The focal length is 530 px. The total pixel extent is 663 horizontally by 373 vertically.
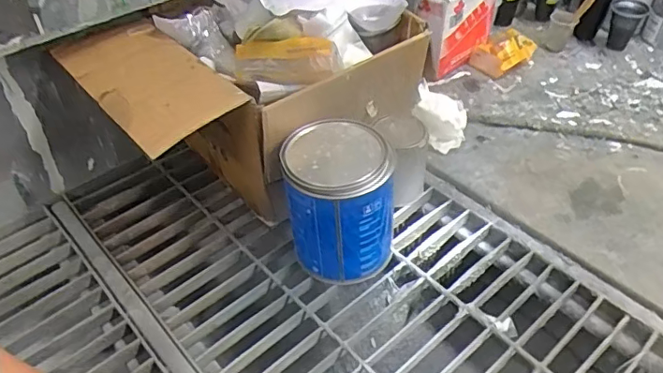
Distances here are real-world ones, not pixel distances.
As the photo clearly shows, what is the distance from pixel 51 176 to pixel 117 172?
127 mm

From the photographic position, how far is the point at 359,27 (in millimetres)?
891

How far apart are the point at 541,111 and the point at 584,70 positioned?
241 millimetres

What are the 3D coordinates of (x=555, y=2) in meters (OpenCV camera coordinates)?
(0.623, -0.511, 1.481)

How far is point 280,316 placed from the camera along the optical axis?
0.842 metres

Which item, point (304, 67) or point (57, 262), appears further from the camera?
point (57, 262)

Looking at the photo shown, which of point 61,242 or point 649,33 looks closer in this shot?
point 61,242

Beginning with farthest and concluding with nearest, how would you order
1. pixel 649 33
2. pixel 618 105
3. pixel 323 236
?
pixel 649 33 > pixel 618 105 > pixel 323 236

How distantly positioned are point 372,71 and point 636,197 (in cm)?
56.7

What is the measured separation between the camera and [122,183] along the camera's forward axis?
1.103 meters

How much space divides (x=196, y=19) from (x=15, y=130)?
0.383 m

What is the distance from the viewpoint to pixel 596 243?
3.005 feet

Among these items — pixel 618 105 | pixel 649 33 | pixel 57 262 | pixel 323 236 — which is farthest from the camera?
pixel 649 33

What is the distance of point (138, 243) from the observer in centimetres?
97.0

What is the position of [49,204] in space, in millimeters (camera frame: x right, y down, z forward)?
(-547, 35, 1033)

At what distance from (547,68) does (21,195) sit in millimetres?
1225

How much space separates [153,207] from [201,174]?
11.6 cm

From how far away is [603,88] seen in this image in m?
1.285

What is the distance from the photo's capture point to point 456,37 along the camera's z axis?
1.259 metres

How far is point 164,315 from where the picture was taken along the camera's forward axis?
867 mm

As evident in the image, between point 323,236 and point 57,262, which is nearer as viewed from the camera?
point 323,236

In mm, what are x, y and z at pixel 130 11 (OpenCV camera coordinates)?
(-344, -299, 913)

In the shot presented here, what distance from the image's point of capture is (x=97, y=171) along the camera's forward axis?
1097 mm
